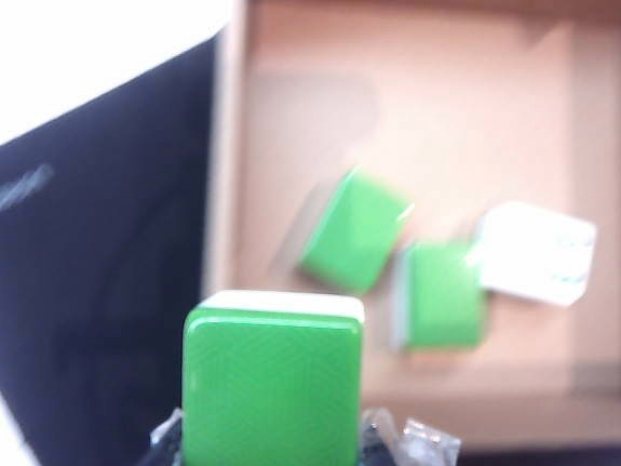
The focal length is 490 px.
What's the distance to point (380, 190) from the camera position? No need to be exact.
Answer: Maybe 0.21 m.
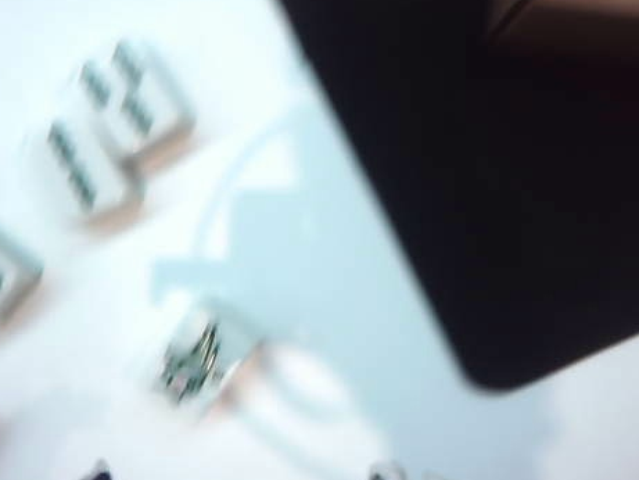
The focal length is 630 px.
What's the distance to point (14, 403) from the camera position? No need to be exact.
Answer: Maybe 0.28 m.
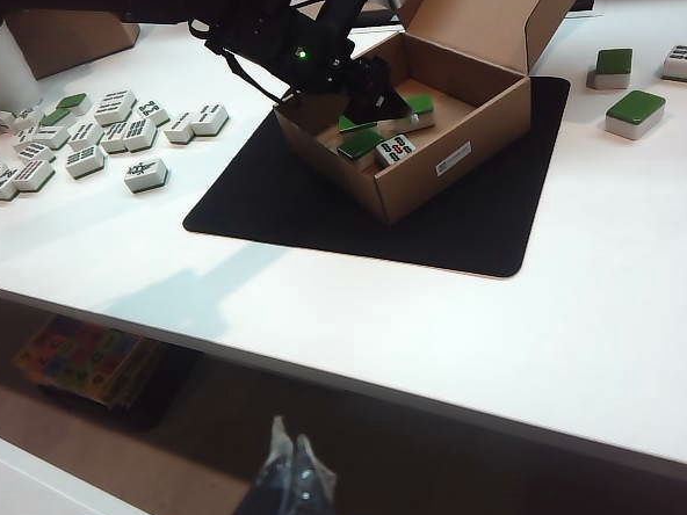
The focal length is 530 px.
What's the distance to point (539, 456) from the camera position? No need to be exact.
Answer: Maybe 1.10 m.
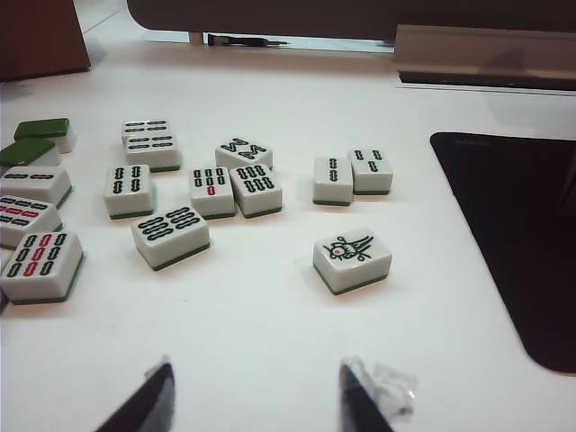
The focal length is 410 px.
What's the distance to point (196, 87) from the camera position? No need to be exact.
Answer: Maybe 0.53 m.
